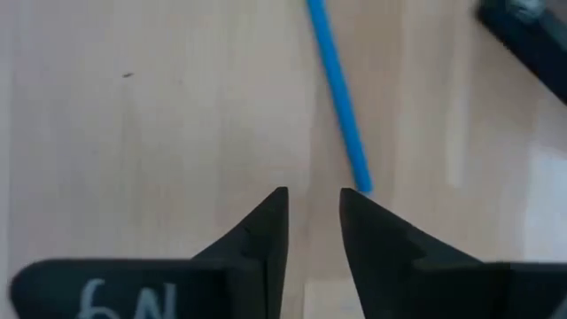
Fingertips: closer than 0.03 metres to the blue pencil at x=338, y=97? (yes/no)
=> No
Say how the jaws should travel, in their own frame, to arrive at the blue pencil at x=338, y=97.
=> 0.019 metres to the right, then 0.032 metres up, then 0.058 metres forward
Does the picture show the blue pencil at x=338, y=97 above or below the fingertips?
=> Above
